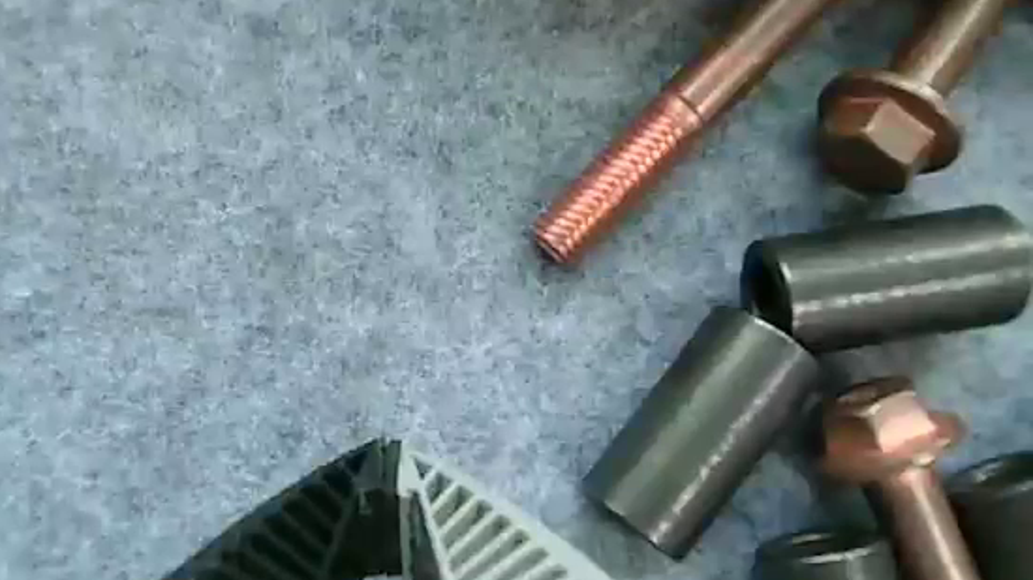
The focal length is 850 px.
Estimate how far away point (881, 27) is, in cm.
12.4
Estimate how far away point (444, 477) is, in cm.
11.3
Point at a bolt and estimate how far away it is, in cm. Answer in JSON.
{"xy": [714, 72], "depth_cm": 11.5}
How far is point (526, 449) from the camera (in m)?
0.12
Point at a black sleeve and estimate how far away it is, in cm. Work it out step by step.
Pixel: (705, 432)
Endpoints: (629, 526), (777, 330)
Apparent size = sqrt((777 - 629)^2 + (526 - 330)^2) = 246 px
Physical size ≈ 3.2 cm
Depth = focal length * physical size / apparent size = 850 * 3.2 / 246 = 11.1 cm
